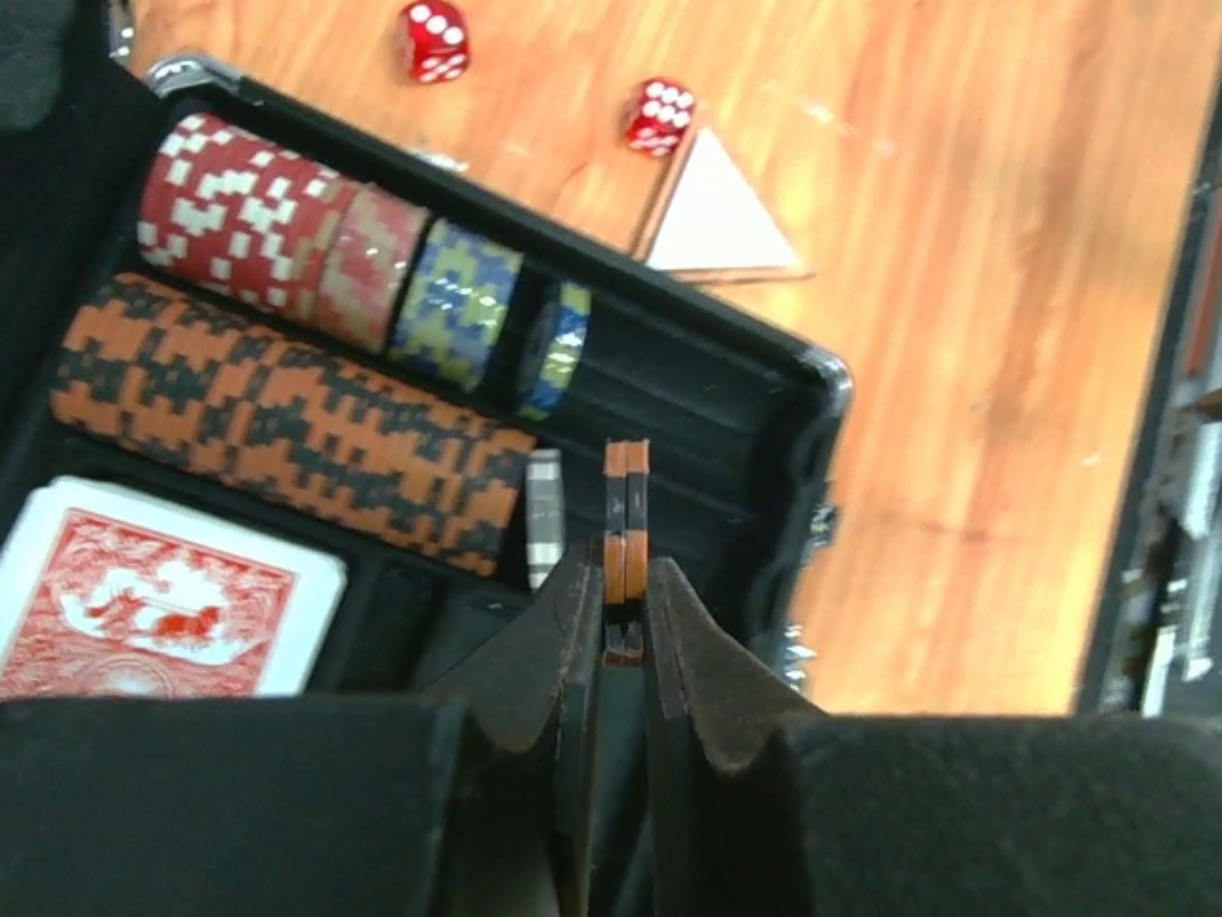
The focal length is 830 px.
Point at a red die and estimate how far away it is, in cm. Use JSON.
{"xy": [438, 67], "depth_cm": 24.7}
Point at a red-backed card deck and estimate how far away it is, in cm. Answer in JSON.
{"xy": [146, 600], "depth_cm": 19.1}
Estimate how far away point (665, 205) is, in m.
0.27
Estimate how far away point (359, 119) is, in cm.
24.7
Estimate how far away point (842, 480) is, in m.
0.29
